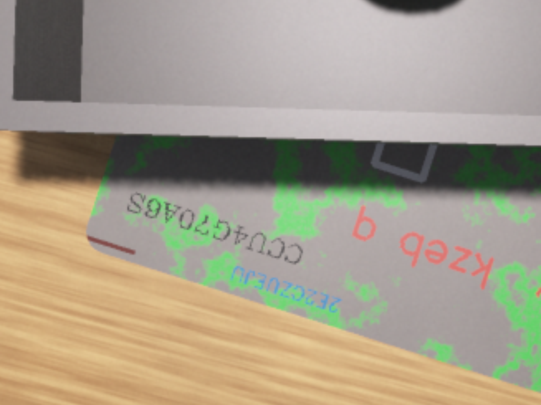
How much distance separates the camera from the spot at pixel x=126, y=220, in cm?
Roughly 57.6 centimetres
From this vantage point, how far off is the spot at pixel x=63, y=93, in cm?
Roughly 53.6 centimetres
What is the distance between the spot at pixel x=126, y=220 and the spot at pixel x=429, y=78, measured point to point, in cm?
Roughly 17.4 centimetres
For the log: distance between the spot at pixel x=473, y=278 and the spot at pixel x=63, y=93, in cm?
Roughly 22.8 centimetres
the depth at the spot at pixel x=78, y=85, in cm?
Roughly 56.5 centimetres
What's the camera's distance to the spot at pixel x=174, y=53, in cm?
Roughly 56.7 centimetres
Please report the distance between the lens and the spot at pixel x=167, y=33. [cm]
Roughly 56.7 centimetres
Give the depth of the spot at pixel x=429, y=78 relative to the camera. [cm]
Roughly 56.0 centimetres
